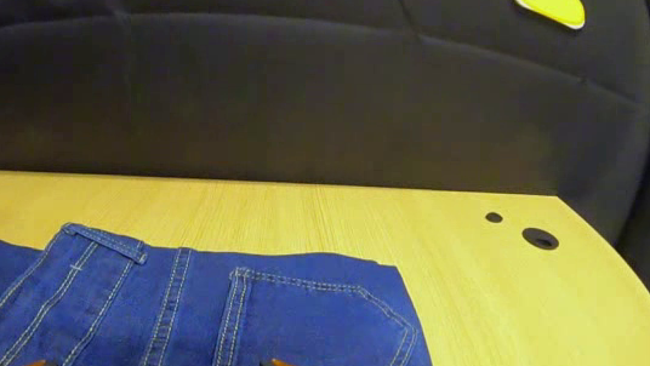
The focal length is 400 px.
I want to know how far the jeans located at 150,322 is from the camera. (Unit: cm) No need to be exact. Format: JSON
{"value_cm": 22}
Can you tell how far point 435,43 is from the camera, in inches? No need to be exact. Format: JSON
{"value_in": 18}
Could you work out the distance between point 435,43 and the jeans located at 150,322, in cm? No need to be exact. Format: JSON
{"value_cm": 47}
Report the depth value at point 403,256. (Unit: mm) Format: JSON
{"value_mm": 428}
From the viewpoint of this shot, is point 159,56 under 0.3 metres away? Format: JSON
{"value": false}
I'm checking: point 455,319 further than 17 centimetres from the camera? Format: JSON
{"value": true}
